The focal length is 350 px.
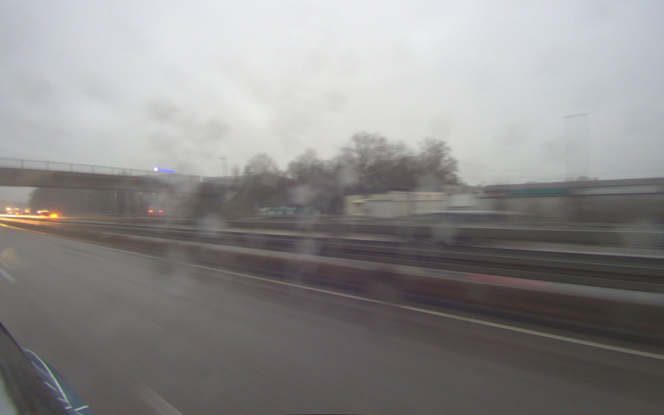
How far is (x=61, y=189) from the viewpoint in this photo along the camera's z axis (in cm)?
5179

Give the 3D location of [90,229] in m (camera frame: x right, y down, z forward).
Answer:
(-13.28, 1.27, 19.38)

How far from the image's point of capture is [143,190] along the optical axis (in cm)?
5451

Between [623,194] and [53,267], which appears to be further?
[623,194]

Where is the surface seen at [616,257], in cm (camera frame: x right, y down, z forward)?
(414, 71, 494)

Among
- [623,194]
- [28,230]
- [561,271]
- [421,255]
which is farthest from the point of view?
[28,230]

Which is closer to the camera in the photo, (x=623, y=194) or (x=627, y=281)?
(x=627, y=281)

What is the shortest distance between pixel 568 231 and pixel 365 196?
1518 inches

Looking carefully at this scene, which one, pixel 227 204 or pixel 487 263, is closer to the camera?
pixel 487 263

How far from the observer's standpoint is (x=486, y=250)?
6.11m

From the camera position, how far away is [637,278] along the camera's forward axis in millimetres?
4243

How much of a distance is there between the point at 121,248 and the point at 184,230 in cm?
311

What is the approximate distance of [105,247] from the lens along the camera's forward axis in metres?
14.6

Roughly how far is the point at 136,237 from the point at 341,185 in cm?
3893

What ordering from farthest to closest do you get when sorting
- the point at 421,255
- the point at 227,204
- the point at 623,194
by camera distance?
the point at 227,204 > the point at 623,194 > the point at 421,255

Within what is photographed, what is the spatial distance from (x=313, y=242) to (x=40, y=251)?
1254 cm

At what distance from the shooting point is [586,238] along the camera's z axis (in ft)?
15.8

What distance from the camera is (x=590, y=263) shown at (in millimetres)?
4621

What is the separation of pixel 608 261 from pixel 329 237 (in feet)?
17.6

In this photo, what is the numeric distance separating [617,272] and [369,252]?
384 cm

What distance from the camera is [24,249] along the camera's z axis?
1391cm

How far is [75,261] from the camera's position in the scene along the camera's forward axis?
10.5 m

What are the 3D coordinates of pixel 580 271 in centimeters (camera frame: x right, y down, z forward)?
(341, 85, 465)
